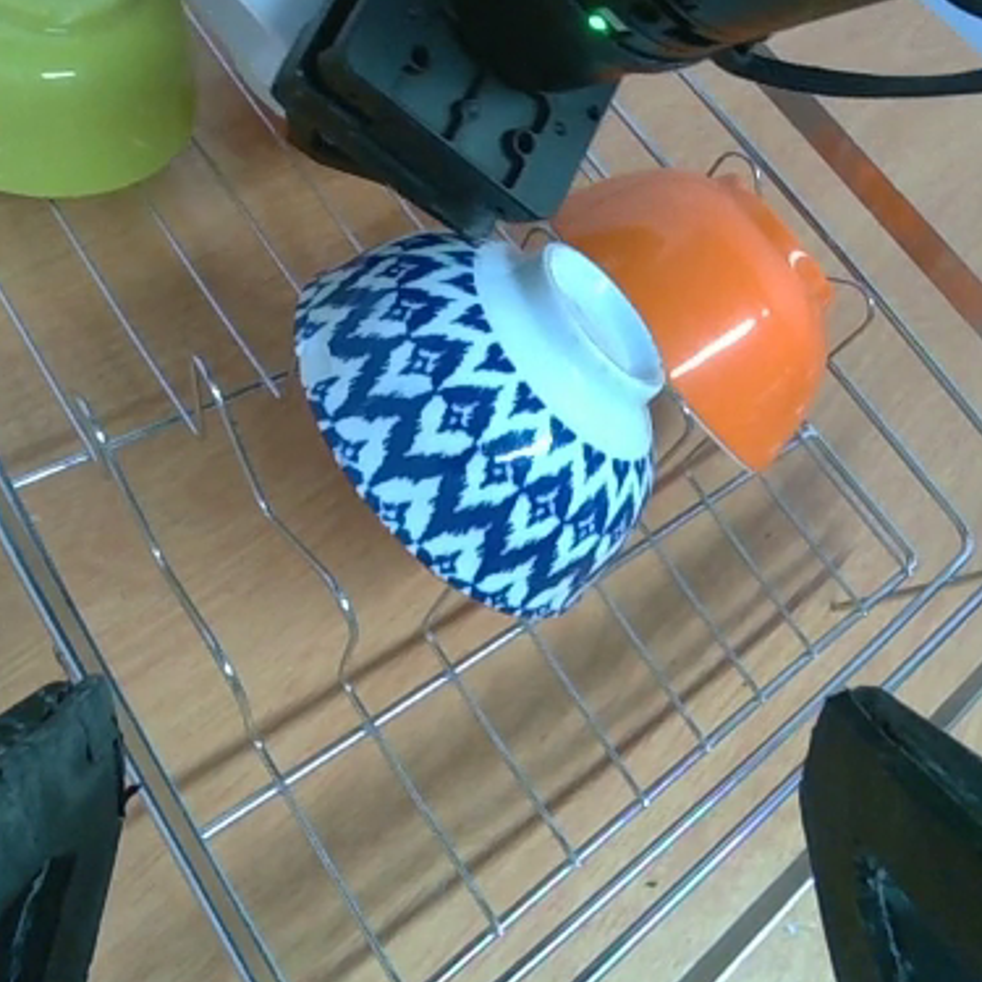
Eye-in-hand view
[request] How far is the lime green bowl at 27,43 laterally from where the fingertips are (inches)?
[reply] left 5.4
[request] Tell me how far into the scene the lime green bowl sits, measured from the camera. (in inches) Leave out the unit.
[reply] 12.3
[request] Is moving up or moving down in the wrist cam view what aims the gripper at the lime green bowl?
[reply] up
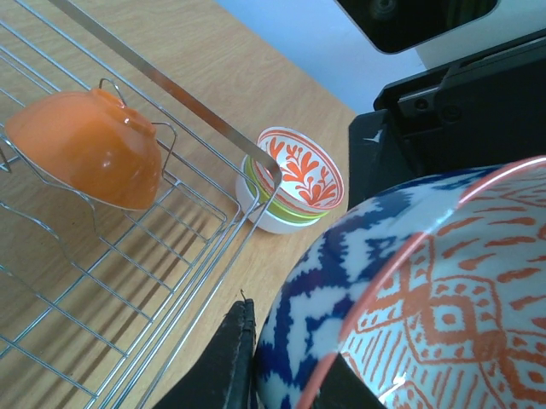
[request] How far is the orange bowl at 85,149 laterally from where the fingertips are (inches)?
[reply] left 5.0
[request] Tell me how far into the scene the orange bowl sits, measured from the camera. (in inches) Leave out the unit.
[reply] 8.8
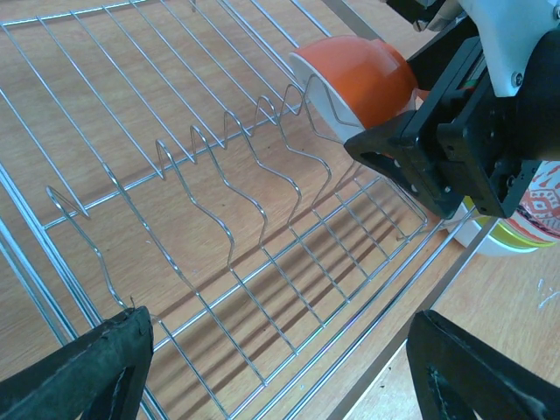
[request] How far is the end prongs at 302,105 laterally from where the fingertips are (inches)?
[reply] right 0.9
[request] Tell me how far into the scene the end prongs at 302,105 sits, measured from the camera. (in inches) Leave out the unit.
[reply] 15.2
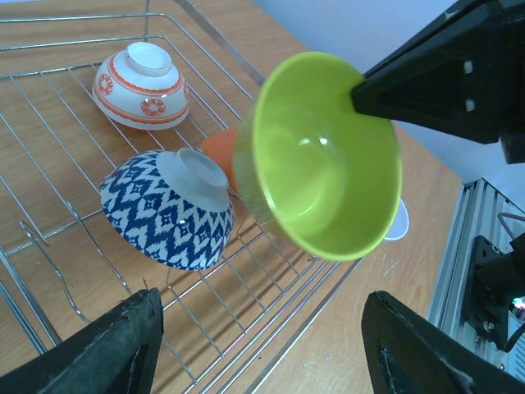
[request] How far is the red-and-white bowl at 142,86 laterally from where the fingertips are (inches)?
[reply] left 5.3
[request] Tell me how far into the scene the red-and-white bowl at 142,86 sits, measured from the camera. (in inches) Leave out the unit.
[reply] 13.9
